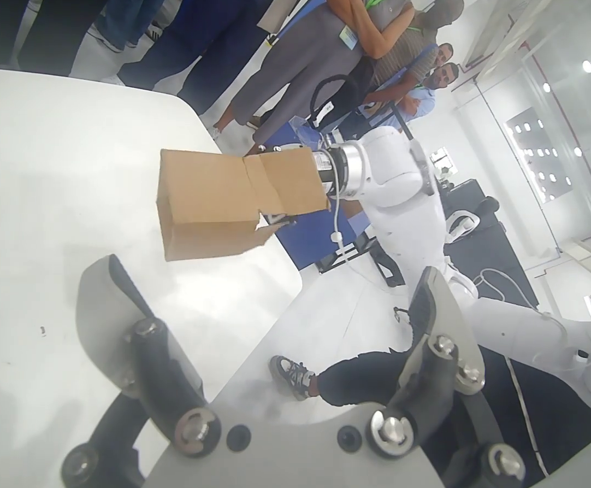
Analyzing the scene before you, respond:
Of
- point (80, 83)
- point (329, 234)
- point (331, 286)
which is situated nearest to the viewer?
point (80, 83)

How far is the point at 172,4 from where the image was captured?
2107mm

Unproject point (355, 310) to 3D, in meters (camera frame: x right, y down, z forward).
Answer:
(0.557, 0.613, 2.378)

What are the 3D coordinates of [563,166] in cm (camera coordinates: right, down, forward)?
(535.1, -156.1, 488.5)

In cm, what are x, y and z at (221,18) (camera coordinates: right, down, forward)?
(-33.9, -103.3, 119.1)

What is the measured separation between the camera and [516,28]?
461.7 centimetres

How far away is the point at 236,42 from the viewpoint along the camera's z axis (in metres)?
1.337

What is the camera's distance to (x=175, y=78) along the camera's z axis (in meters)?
1.845

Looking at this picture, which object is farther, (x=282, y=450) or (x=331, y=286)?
(x=331, y=286)

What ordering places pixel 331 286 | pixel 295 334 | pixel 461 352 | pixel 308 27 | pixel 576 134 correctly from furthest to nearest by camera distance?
pixel 576 134
pixel 331 286
pixel 295 334
pixel 308 27
pixel 461 352

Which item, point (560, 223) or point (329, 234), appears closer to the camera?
point (329, 234)

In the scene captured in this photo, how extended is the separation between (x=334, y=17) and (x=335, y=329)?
74.78 inches

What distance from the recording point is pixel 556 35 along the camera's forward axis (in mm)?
4173

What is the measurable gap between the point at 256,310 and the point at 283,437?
1.635 ft

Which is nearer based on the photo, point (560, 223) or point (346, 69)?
point (346, 69)

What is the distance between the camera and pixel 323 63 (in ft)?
4.513

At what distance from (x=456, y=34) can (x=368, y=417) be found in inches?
286.01

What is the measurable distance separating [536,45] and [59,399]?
781.2 centimetres

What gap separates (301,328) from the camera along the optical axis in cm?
169.9

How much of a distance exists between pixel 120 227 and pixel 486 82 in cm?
752.2

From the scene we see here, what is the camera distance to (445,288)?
10.8 centimetres

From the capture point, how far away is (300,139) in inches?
30.68

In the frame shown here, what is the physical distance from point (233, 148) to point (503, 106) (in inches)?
249.80
